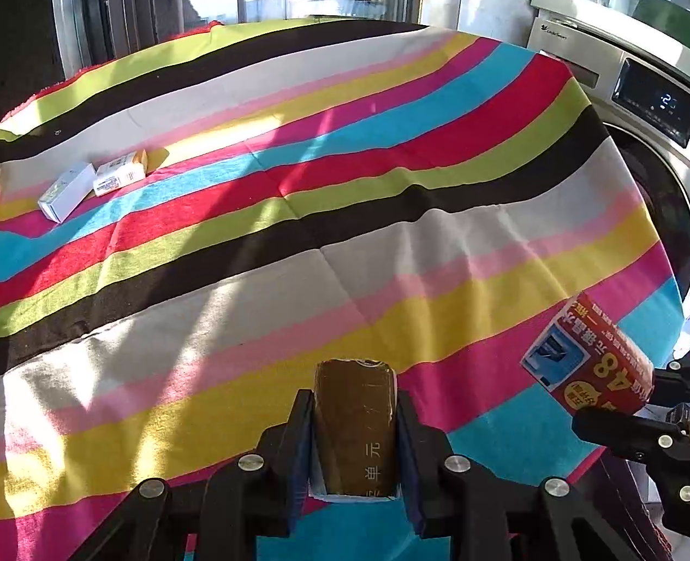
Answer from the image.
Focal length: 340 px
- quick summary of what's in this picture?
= Black gripper jaws hold a brown-gold box over a brightly striped cloth, with two small boxes at the upper left, a red printed item by another black gripper on the right, and a silver front-loading machine behind.
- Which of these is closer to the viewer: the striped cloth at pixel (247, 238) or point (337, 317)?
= point (337, 317)
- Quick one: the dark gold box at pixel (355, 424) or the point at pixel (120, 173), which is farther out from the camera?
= point at pixel (120, 173)
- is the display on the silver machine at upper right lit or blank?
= It's lit, with some bright characters showing on the dark panel.
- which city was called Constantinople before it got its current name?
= Istanbul was formerly called Constantinople.
